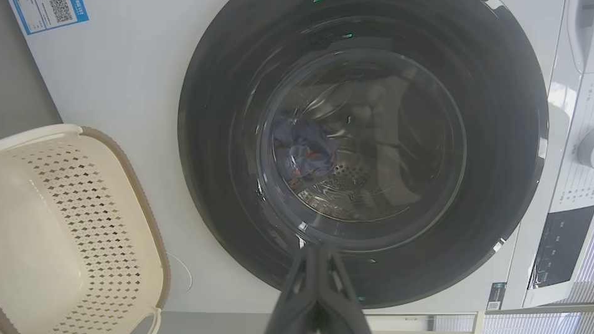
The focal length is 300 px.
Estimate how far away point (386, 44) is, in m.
0.353
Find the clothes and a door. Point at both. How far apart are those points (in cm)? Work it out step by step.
Clothes: at (304, 158), depth ~ 50.7 cm
Door: at (505, 92), depth ~ 33.6 cm
Gap across the image ~ 24.3 cm
Depth gap = 50.7 - 33.6 = 17.1 cm
Distance = sqrt(gap across the image**2 + depth gap**2) = sqrt(24.3**2 + 17.1**2) = 29.7 cm
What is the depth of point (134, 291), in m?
0.468
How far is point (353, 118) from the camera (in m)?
0.452
